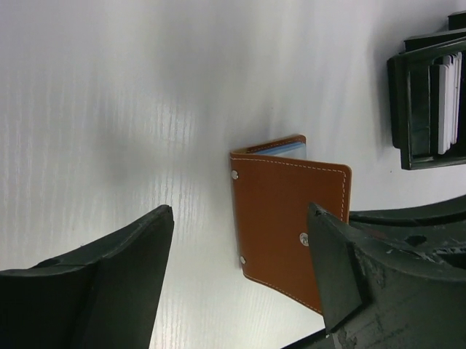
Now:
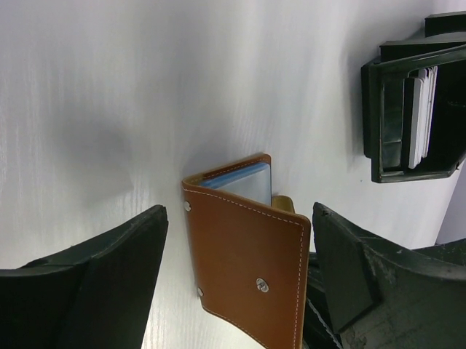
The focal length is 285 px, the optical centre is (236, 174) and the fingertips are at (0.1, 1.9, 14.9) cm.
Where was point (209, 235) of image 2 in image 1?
[253, 200]
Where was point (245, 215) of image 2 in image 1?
[289, 172]
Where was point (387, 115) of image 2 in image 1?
[414, 102]
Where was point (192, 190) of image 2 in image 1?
[240, 158]
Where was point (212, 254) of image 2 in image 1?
[256, 218]
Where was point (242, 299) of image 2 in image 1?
[283, 259]
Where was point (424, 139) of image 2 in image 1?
[453, 125]
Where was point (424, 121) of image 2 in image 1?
[451, 107]
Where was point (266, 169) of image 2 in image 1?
[302, 147]
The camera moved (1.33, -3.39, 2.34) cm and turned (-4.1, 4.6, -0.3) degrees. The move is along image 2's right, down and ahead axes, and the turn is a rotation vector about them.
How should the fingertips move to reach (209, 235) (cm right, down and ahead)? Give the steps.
Match in image 1: (253, 200)
Lens distortion: small
Without the rotation = (253, 200) rotated by (4.1, -4.6, 0.3) degrees = (230, 180)
Parallax in y = 180 - 235 = -55 px
Pixels from centre = 180 - 174 = 6 px
Depth = (focal length * move down - pixels from centre * move ahead) / parallax = (285 * (-3.39) - 6 * 2.34) / (-55) = (-966.15 - 14.04) / (-55) = -980.19 / (-55) = 17.8 cm
Right of the camera = (x - centre x) * depth / focal length = (209 - 236) * 17.8 / 285 = -1.7 cm
Down from the camera = (y - centre y) * depth / focal length = (235 - 174) * 17.8 / 285 = 3.8 cm
From the fingertips = (right, down, depth) - fingertips = (-1.7, 3.8, 17.8) - (0.1, 1.9, 14.9) = (-1.8, 1.9, 2.9) cm
Is that point where the fingertips would close? no
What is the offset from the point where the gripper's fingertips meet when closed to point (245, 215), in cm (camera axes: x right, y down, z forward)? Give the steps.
Match in image 1: (289, 172)
Lens distortion: small
Without the rotation = (289, 172) rotated by (4.1, -4.6, 0.3) degrees = (266, 152)
Parallax in y = 152 - 215 = -63 px
Pixels from centre = 152 - 174 = -22 px
Depth = (focal length * move down - pixels from centre * move ahead) / parallax = (285 * (-3.39) - (-22) * 2.34) / (-63) = (-966.15 - (-51.48)) / (-63) = -914.67 / (-63) = 14.5 cm
Right of the camera = (x - centre x) * depth / focal length = (245 - 236) * 14.5 / 285 = 0.5 cm
Down from the camera = (y - centre y) * depth / focal length = (215 - 174) * 14.5 / 285 = 2.1 cm
From the fingertips = (right, down, depth) - fingertips = (0.5, 2.1, 14.5) - (0.1, 1.9, 14.9) = (0.4, 0.2, -0.4) cm
Is that point where the fingertips would close? yes
